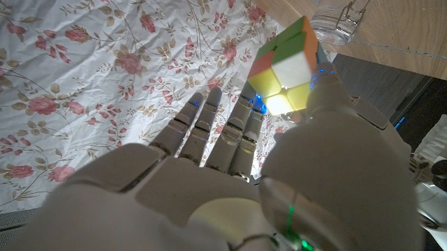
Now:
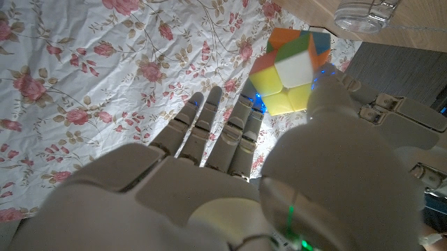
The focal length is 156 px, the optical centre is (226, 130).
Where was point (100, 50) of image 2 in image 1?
[72, 35]
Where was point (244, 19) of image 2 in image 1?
[229, 19]
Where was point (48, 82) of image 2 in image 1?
[7, 65]
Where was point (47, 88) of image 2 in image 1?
[5, 71]
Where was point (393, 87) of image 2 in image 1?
[362, 97]
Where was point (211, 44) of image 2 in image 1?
[196, 41]
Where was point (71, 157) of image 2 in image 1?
[33, 150]
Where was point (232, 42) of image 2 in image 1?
[217, 41]
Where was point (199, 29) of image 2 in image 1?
[183, 25]
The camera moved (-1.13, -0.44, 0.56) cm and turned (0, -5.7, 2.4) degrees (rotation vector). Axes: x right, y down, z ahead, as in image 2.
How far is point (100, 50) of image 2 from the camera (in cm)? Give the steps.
In image 1: (72, 35)
Lens distortion: small, but non-square pixels can throw off triangulation
Depth by eye ≈ 40.7 cm
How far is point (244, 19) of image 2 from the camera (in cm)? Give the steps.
In image 1: (229, 19)
Lens distortion: small, but non-square pixels can throw off triangulation
Depth by eye ≈ 52.5 cm
